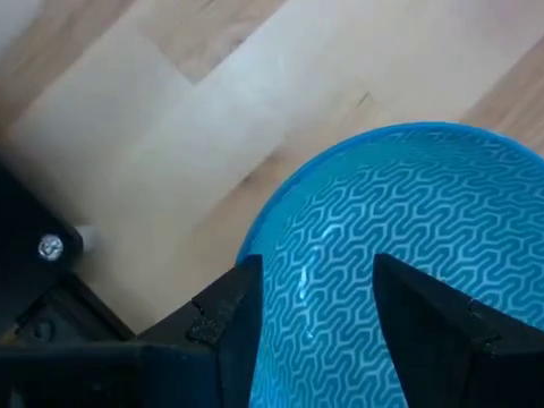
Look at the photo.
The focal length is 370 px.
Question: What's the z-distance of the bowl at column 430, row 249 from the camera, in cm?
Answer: 14.4 cm.

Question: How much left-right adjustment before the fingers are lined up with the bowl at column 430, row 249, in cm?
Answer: Right: 4.7 cm.

